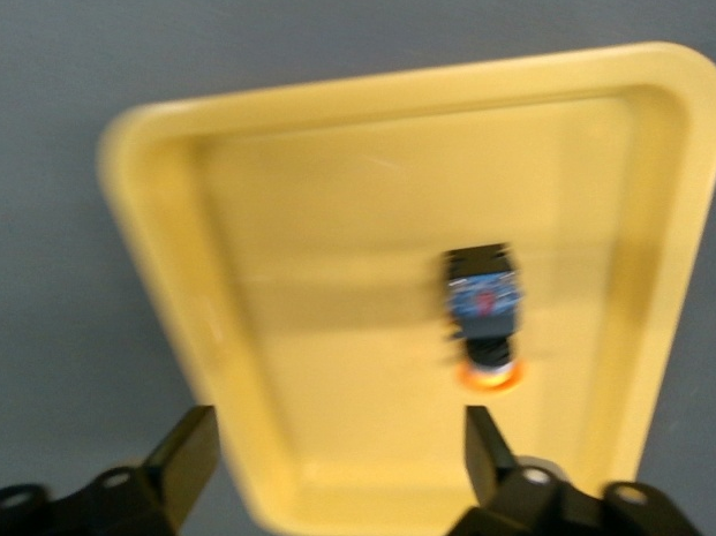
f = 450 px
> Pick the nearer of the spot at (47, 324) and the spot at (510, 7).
the spot at (510, 7)
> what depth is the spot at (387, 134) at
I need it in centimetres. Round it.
21 centimeters
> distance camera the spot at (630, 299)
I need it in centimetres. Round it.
23 centimeters
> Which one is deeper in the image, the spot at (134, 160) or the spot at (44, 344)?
the spot at (44, 344)
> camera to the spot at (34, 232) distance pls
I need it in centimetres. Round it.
27 centimeters
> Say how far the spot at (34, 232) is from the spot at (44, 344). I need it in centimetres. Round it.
10 centimeters
